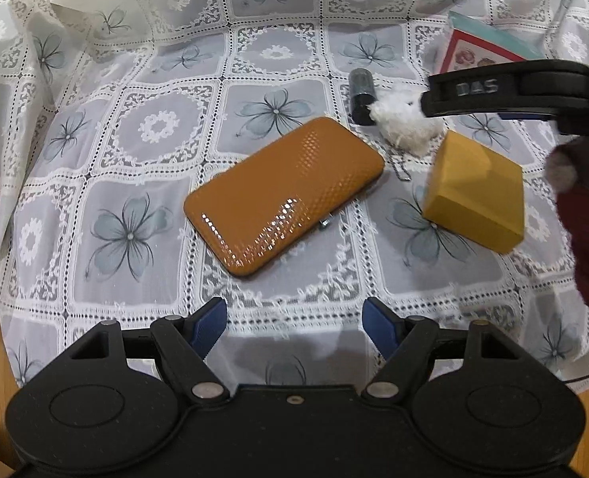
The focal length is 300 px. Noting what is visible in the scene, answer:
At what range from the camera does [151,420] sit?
0.154 ft

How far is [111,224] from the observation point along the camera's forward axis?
210mm

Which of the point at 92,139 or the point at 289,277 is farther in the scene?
the point at 92,139

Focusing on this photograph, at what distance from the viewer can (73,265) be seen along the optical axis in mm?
194

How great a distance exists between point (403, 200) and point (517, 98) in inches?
5.88

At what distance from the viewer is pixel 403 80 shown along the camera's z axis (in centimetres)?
30.8

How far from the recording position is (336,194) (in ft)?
0.684

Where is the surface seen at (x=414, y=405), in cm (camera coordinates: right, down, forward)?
(2.6, 3.6, 5.3)

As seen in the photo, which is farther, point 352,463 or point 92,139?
point 92,139

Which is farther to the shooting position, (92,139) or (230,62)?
(230,62)

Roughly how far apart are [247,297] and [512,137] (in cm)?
34.7

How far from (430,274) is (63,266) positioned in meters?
0.290

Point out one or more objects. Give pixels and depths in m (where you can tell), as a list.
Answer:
- orange case (284, 195): 0.207 m
- lace cloth (143, 166)
- white plush toy (403, 124): 0.225 m
- dark cylinder (362, 96): 0.255 m
- yellow block (475, 195): 0.195 m

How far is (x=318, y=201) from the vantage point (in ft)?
0.675

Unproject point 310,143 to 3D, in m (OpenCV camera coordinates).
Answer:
(0.013, -0.076, 0.227)

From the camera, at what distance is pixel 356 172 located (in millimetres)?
217

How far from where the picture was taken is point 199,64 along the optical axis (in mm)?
309

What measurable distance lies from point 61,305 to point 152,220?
0.109 m
